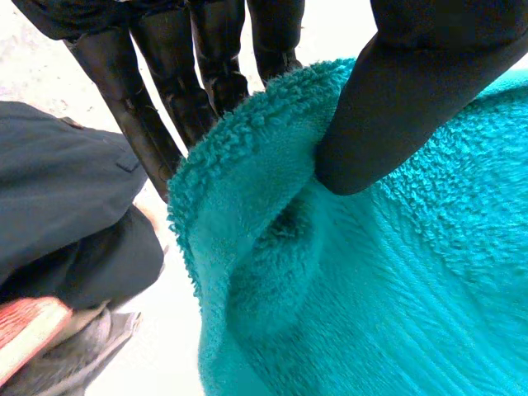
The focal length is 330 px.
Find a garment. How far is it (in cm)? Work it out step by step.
Pixel: (97, 256)
Edges: (81, 129), (81, 308)
Size in pixels = 308 - 129 = 179 px
Physical size ≈ 13.5 cm
Depth = focal length · physical size / size in pixels = 330 · 13.5 / 179 = 24.9 cm
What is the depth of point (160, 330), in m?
0.225
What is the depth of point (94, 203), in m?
0.218
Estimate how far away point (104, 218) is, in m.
0.224
